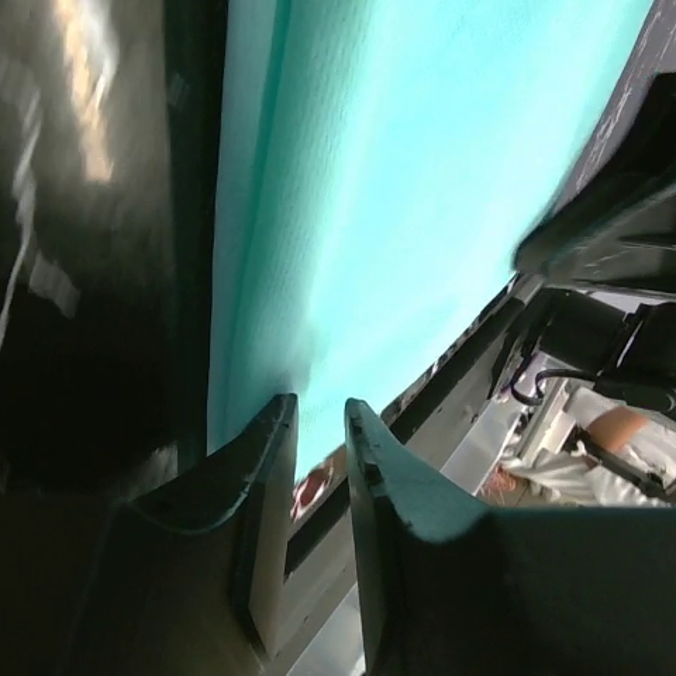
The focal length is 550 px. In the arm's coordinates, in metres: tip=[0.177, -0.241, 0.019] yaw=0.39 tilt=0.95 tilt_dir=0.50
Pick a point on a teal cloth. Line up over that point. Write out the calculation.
Teal cloth: at (402, 134)
Spot straight below the gripper: (296, 402)
Offset right in the image: about 0.038 m
Offset up in the image: about 0.063 m
Image right, in the arm's axes = (cos(yaw), sin(yaw)) = (cos(0.39), sin(0.39)) = (0.925, 0.380)
Image up, in the arm's axes = (-sin(yaw), cos(yaw)) = (-0.380, 0.925)
Move = offset right * image right + offset up * image up = 0.038 * (0.925, 0.380) + 0.063 * (-0.380, 0.925) = (0.011, 0.073) m
Goal = tip + move = (0.177, -0.241) + (0.011, 0.073) = (0.188, -0.168) m
Length of the move = sqrt(0.011^2 + 0.073^2) = 0.074 m
Lined up before moving (within 0.02 m)? 0.074 >= 0.02, so no
